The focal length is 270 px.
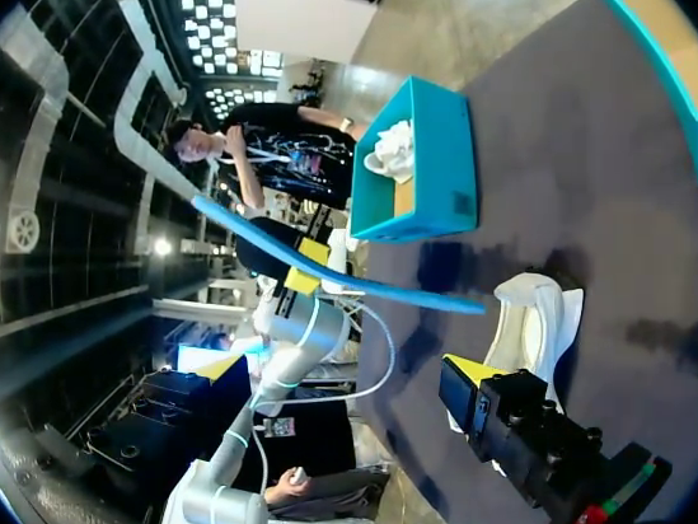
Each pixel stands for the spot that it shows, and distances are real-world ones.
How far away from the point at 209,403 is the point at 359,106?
486.1 cm

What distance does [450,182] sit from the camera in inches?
17.18

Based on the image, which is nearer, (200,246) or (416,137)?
(416,137)

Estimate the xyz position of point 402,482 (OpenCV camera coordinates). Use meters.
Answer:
(0.487, 1.986, 1.769)

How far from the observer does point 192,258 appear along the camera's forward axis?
658.6 cm

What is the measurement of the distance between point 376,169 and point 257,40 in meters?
6.02

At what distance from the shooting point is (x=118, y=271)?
403.6 centimetres

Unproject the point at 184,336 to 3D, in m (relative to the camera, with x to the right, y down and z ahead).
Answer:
(-4.161, 1.893, 5.699)

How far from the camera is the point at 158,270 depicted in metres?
5.56

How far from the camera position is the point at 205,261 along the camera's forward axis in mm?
6802

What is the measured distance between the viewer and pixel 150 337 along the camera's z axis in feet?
17.16

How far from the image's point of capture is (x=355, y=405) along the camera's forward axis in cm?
100.4

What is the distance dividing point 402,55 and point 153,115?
5.45 metres

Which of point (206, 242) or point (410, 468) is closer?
point (410, 468)

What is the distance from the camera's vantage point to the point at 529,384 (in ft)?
0.22

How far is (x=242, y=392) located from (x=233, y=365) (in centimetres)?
1.6

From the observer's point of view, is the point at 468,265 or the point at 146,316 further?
the point at 146,316

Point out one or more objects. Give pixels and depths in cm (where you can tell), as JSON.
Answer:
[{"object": "insole", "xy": [328, 275], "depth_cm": 19.7}, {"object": "sneaker", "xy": [538, 319]}]
